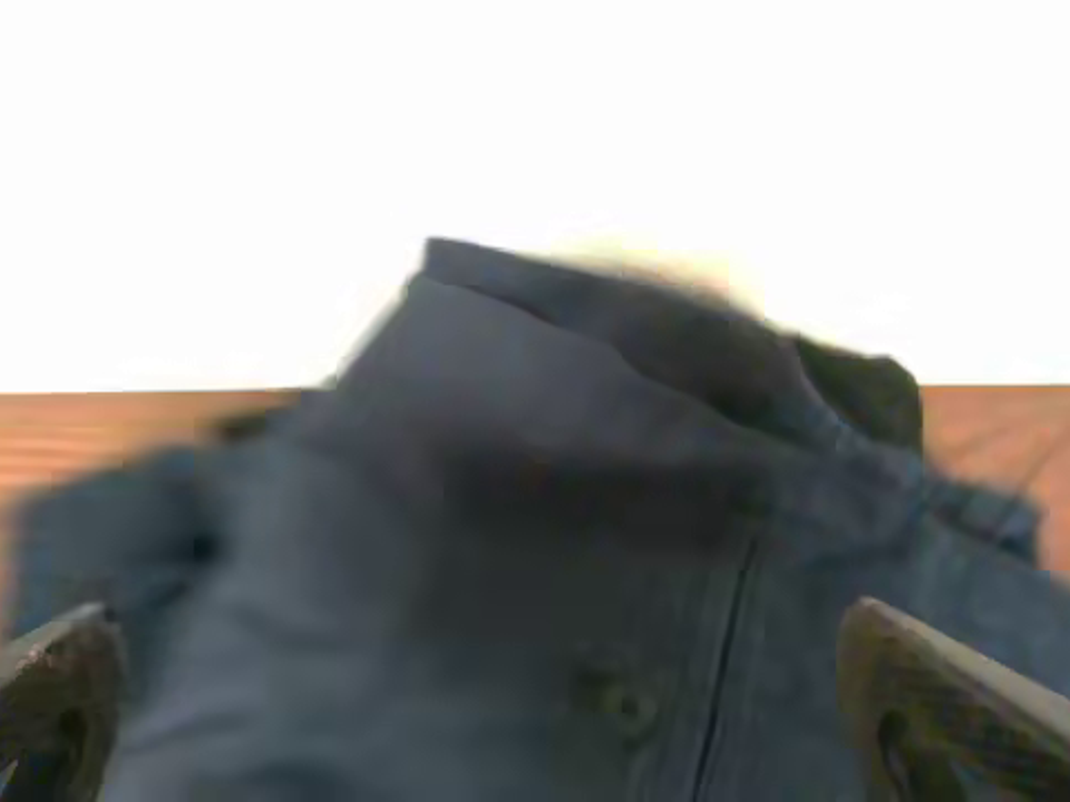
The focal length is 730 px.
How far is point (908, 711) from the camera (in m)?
0.078
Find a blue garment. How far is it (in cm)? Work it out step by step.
Pixel: (547, 542)
Edges: (21, 521), (1037, 521)
Size in the image = 1037 - 21 = 1016 px
Physical size ≈ 32.0 cm
Depth = focal length · physical size / size in the image = 730 · 32.0 / 1016 = 23.0 cm
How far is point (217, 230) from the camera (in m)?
0.263
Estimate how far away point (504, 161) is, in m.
0.237
